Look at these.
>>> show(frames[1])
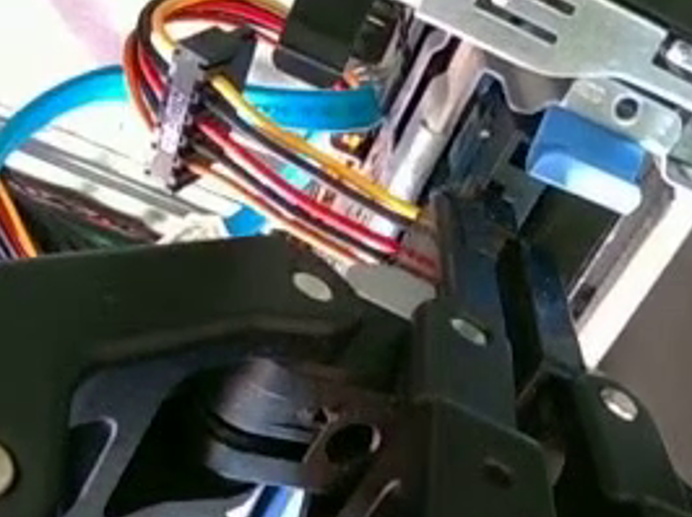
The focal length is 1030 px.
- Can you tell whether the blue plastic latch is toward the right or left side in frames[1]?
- right
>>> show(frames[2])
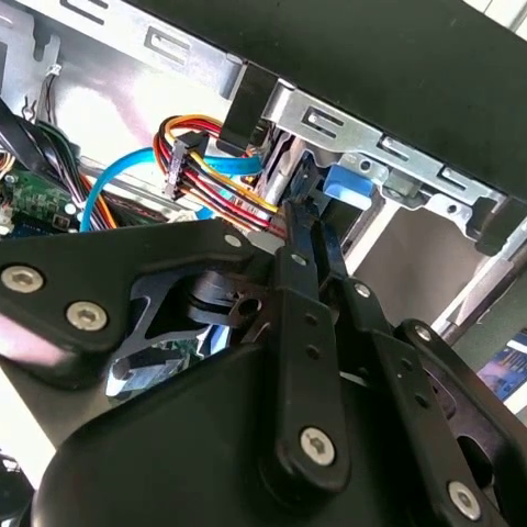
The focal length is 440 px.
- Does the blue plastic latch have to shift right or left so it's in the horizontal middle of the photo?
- left
